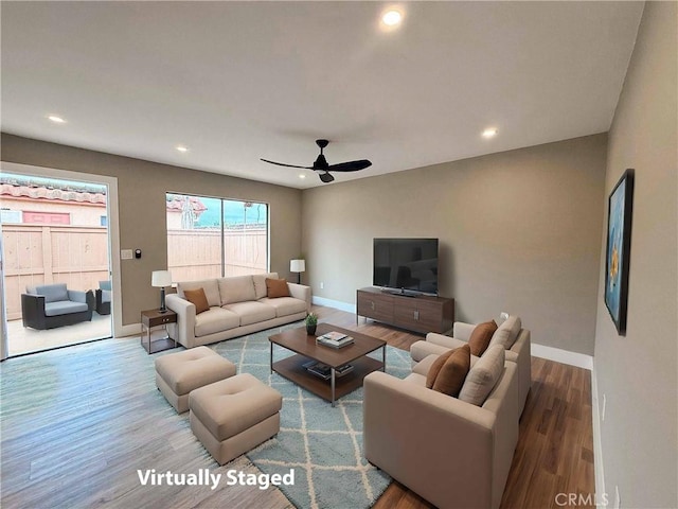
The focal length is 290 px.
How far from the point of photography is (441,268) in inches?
180

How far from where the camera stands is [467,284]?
14.1 feet

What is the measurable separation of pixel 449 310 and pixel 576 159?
2.41 metres

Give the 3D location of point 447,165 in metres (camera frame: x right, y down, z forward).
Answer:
(1.68, -1.37, 4.43)

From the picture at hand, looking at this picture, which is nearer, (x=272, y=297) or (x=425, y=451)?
(x=425, y=451)

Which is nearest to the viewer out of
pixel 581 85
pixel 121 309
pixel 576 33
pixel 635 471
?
pixel 635 471

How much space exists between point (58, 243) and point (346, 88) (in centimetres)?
528

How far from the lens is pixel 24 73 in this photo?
2.11 metres

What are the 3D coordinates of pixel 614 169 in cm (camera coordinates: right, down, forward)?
(233, -72, 241)

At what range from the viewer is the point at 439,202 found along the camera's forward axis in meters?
4.55

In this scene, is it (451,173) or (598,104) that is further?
(451,173)

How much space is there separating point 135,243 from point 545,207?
5751 millimetres

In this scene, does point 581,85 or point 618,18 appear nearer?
point 618,18

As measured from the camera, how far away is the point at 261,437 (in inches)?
81.8

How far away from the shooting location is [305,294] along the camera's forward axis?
16.7 feet

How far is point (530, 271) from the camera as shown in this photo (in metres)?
3.70

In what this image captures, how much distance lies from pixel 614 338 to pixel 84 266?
681 centimetres

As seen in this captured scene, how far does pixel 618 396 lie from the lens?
5.16ft

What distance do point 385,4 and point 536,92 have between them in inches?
62.8

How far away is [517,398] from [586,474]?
1.93ft

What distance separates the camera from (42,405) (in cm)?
256

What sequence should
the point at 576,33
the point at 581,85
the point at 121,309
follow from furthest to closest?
the point at 121,309 → the point at 581,85 → the point at 576,33

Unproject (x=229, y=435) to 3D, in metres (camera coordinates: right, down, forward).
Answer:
(-0.73, 1.20, 1.90)
